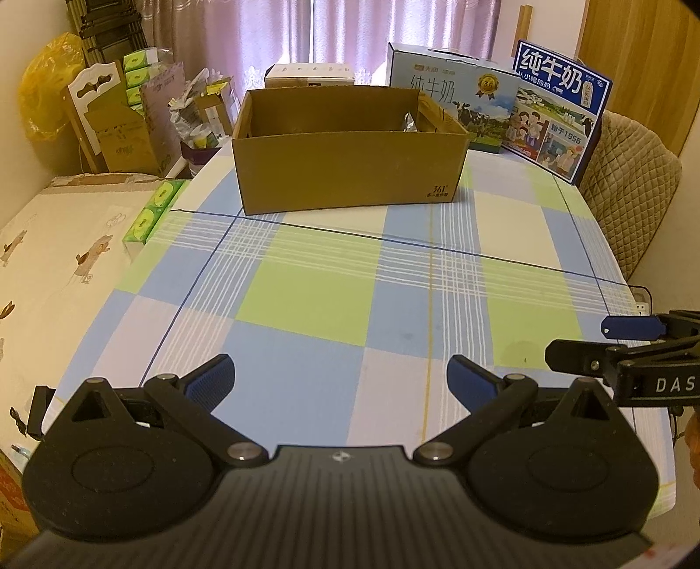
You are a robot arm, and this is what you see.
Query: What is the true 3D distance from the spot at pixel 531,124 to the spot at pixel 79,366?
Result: 94.1 centimeters
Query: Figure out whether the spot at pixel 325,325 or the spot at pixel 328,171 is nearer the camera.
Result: The spot at pixel 325,325
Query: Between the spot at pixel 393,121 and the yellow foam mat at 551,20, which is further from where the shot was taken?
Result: No yellow foam mat in view
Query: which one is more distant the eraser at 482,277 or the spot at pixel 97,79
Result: Not visible
